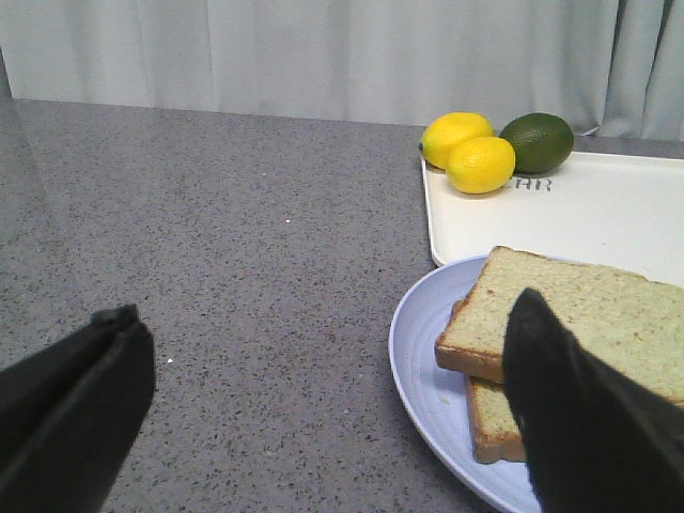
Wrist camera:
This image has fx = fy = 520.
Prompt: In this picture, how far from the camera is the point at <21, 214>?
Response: I'd say 0.492 metres.

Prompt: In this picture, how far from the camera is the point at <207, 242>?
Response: I'd say 0.465 metres.

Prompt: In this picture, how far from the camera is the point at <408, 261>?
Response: I'd say 0.451 metres.

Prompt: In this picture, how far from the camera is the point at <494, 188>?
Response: I'd say 0.541 metres.

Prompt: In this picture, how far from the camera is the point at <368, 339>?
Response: I'd say 0.369 metres.

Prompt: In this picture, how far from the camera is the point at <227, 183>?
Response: I'd say 0.560 metres.

